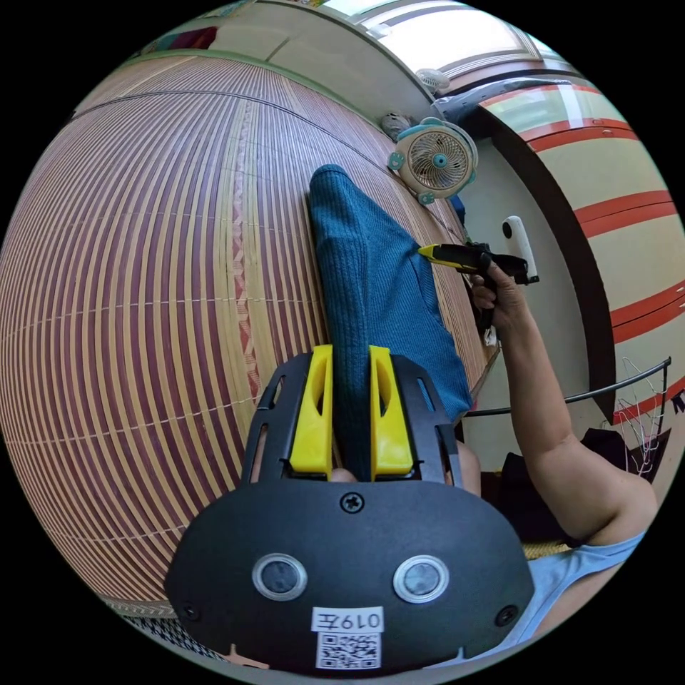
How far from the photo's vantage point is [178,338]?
13.1 cm

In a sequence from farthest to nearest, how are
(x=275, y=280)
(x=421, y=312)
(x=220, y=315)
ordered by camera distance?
(x=421, y=312)
(x=275, y=280)
(x=220, y=315)

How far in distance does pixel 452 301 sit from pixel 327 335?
0.57 metres

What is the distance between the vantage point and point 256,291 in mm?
191

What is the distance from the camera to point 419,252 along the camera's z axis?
0.42m

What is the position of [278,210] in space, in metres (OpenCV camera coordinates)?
(-0.093, -0.186, 0.224)

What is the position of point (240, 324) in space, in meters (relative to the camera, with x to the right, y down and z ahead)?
(-0.103, -0.022, 0.174)

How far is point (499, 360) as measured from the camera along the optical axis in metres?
1.54

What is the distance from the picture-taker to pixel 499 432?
1.60m

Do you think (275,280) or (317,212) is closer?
(275,280)

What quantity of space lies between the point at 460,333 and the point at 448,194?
2.301 ft

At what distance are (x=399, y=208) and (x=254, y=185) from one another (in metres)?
0.50

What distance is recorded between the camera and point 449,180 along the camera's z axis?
2.176 ft

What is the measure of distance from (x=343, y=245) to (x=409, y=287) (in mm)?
183

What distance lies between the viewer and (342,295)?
0.21 metres

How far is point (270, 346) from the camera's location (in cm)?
19.5

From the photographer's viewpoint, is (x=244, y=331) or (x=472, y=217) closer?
(x=244, y=331)

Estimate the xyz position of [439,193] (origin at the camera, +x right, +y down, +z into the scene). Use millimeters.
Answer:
(437, -731, 725)

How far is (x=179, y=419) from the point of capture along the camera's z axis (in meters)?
0.12

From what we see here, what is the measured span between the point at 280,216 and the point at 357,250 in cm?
11.7

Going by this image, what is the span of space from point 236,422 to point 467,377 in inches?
25.83

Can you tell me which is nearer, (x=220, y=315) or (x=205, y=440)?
(x=205, y=440)

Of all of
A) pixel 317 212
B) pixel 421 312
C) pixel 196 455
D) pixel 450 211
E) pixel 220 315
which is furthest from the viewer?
pixel 450 211
